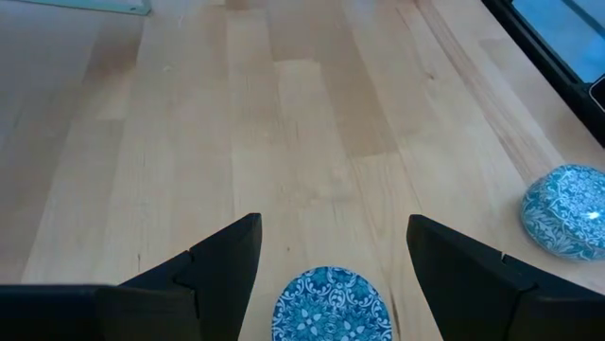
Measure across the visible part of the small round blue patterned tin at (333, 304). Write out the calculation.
Real size ≈ 5.8 cm
Opposite edges: (276, 304), (384, 304)
Size in the image = 384 − 276 = 108 px
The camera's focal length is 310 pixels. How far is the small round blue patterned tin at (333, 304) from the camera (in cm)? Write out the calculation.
Distance = focal length × real size / size in the image = 310 × 5.8 / 108 = 16.6 cm
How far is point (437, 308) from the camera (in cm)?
8.7
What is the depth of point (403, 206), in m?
0.24
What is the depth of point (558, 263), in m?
0.22
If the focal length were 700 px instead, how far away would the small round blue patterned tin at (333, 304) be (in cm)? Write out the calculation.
Distance = focal length × real size / size in the image = 700 × 5.8 / 108 = 37.6 cm
